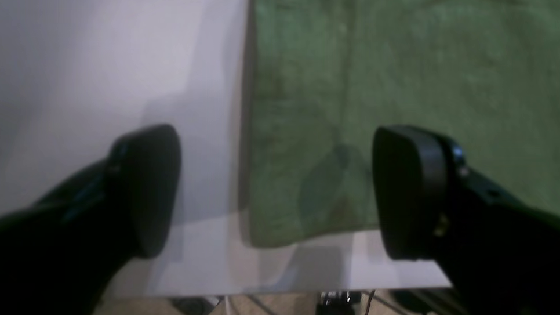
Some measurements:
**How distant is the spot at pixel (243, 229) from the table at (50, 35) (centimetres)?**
10.0 cm.

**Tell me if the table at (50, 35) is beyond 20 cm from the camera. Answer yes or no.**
No.

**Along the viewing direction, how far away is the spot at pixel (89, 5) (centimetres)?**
11.4 cm.

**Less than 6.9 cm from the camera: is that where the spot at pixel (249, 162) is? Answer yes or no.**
No.

